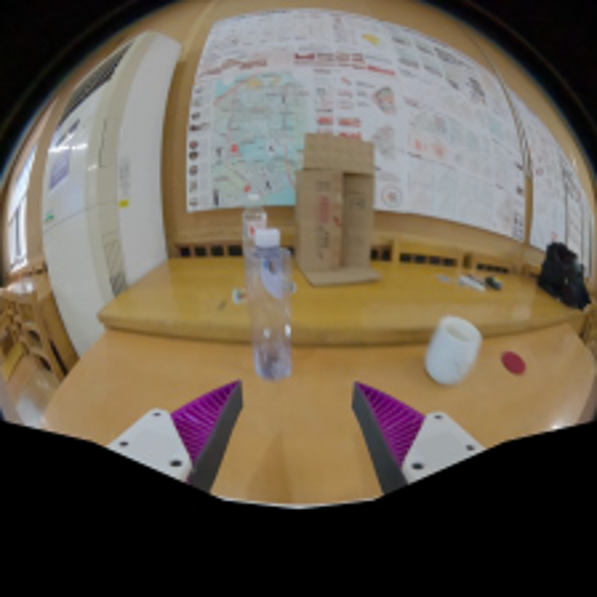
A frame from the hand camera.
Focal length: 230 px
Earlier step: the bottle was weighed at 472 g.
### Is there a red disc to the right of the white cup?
Yes, a red disc lies to the right of the white cup.

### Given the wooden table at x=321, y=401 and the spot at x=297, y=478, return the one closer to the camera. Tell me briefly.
The spot at x=297, y=478 is the nearer one.

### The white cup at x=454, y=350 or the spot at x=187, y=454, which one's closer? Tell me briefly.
The spot at x=187, y=454 is closest.

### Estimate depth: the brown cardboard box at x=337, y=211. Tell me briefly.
Depth: 60.2 cm.

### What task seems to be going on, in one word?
Grasping

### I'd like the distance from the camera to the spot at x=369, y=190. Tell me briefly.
Looks like 61.6 cm.

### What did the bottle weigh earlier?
The bottle weighed 472 g.

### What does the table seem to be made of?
Light-coloured wood

